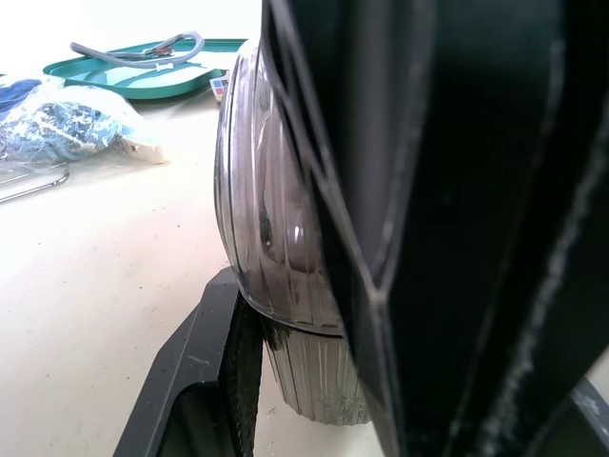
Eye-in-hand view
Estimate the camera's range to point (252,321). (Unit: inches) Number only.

2.9

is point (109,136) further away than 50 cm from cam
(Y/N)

N.

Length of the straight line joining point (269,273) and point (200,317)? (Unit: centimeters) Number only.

1.5

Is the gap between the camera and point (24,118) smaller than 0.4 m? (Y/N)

Y.

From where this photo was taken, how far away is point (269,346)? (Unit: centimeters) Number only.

8.6

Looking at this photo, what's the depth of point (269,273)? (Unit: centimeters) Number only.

6.6

